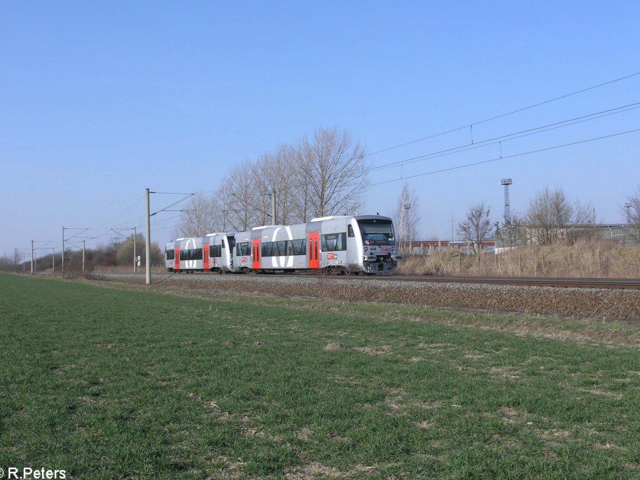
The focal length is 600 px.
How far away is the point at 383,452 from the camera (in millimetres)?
4934

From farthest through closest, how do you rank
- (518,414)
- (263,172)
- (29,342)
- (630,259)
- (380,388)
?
(263,172), (630,259), (29,342), (380,388), (518,414)

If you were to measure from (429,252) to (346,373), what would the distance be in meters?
38.9

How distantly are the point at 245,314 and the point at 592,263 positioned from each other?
19.8m

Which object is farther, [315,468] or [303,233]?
[303,233]

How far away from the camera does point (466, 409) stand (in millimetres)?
6253

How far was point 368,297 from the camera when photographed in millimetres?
21193

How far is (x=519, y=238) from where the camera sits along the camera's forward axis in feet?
158

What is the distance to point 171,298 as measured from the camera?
83.6 ft

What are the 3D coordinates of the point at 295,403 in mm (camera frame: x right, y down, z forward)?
(-264, 1793, 6574)

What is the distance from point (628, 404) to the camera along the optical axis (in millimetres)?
6334

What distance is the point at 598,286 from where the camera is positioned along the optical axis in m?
18.3

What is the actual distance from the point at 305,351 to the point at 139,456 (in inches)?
213

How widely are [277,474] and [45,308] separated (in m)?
19.0

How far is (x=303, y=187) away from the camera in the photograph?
56156mm

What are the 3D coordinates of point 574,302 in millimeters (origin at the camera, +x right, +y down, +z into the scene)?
(6643, 1618, 15659)

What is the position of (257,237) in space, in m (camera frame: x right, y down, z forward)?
(-4.49, -0.14, 42.85)

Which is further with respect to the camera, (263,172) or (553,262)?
(263,172)

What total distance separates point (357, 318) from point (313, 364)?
6640mm

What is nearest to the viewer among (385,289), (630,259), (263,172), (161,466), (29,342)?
(161,466)

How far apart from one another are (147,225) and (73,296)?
13.1 meters

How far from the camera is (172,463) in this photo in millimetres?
4795

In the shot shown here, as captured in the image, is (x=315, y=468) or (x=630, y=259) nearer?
(x=315, y=468)
